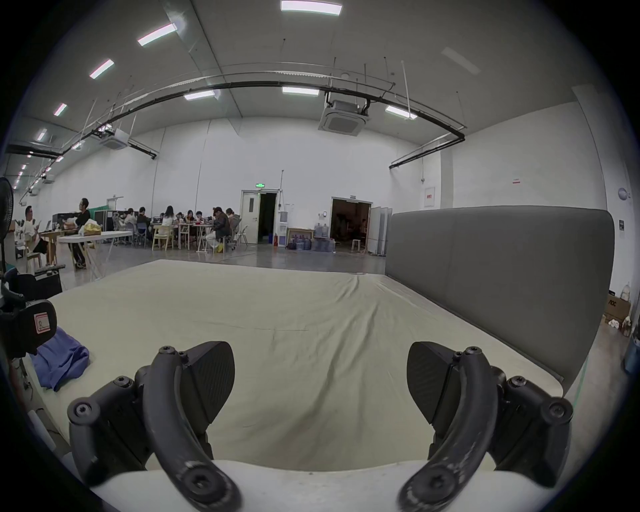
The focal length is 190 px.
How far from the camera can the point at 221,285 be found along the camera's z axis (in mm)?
915

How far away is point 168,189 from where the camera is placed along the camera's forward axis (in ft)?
19.324

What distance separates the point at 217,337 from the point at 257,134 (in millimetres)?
7877

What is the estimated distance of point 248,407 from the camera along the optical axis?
265mm

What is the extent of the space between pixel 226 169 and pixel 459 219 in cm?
764.7

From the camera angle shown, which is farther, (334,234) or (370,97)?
(334,234)

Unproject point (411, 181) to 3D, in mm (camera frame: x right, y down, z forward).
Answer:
(4037, -3321, 7343)

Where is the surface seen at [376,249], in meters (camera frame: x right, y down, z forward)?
(2.065, -0.234, 6.664)

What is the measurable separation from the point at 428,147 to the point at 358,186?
369.9 centimetres

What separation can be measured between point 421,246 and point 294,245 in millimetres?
5673

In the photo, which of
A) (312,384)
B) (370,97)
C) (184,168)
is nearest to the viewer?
(312,384)

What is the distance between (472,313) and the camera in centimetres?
60.9

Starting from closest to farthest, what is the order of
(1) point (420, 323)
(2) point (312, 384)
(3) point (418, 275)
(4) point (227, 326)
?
(2) point (312, 384) < (4) point (227, 326) < (1) point (420, 323) < (3) point (418, 275)

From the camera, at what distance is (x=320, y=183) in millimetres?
6900

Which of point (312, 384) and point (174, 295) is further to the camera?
point (174, 295)

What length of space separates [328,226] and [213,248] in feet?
13.813

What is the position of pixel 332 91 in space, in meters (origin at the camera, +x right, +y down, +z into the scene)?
(0.255, -3.310, 2.868)

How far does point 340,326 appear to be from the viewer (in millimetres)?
636

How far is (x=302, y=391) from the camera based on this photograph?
330mm

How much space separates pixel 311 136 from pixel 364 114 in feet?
12.666

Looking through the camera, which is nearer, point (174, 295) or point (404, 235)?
point (174, 295)

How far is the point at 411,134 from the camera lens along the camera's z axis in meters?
6.290

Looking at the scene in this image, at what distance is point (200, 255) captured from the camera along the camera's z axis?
13.525ft
